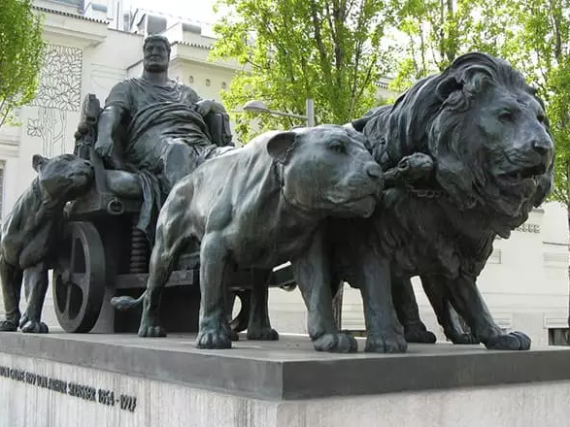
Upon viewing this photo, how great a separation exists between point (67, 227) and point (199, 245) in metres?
2.08

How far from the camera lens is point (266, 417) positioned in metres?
3.49

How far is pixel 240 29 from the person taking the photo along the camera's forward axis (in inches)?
591

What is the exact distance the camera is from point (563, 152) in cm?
1568

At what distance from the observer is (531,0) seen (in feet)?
53.8

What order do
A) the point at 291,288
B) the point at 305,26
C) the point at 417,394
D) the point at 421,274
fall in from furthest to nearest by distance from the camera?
the point at 305,26 > the point at 291,288 > the point at 421,274 > the point at 417,394

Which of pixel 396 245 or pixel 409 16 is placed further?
pixel 409 16

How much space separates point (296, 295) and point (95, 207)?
12.2 metres

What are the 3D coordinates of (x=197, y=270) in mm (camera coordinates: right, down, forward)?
(-604, 393, 5934)

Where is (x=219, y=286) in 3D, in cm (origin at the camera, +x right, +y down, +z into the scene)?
(-36, 40, 469)

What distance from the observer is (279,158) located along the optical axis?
4.28 m

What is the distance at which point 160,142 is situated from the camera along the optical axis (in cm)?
712

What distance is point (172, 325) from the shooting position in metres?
7.13

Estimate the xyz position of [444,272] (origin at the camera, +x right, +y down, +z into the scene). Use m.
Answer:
(0.84, 0.31, 4.53)

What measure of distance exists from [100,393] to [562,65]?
43.2ft

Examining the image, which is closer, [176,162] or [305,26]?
[176,162]

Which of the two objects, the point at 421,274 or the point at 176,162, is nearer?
the point at 421,274

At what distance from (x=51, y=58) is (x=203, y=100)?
1114cm

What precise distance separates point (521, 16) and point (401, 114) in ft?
42.1

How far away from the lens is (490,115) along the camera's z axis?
398cm

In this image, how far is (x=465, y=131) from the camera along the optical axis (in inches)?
159

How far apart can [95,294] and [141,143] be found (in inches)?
53.0

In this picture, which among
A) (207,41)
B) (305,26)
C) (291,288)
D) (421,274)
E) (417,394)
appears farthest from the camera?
(207,41)
